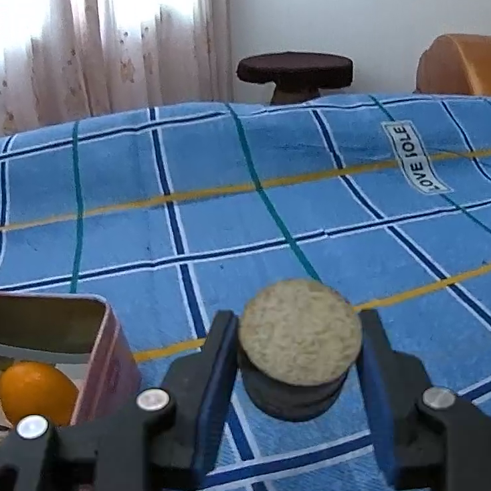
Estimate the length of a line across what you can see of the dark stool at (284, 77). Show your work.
Physical span: about 55.6 cm
Endpoints: (242, 81), (353, 72)
Apparent span = sqrt((353 - 242)^2 + (81 - 72)^2) = 111 px
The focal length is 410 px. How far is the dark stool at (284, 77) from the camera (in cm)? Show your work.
Distance from the camera = focal length * physical span / apparent span = 410 * 55.6 / 111 = 205.4 cm
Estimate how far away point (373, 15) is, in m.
2.20
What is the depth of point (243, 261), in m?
0.27
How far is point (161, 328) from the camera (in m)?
0.22
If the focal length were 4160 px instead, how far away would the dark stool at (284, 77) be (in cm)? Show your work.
Distance from the camera = focal length * physical span / apparent span = 4160 * 55.6 / 111 = 2083.7 cm
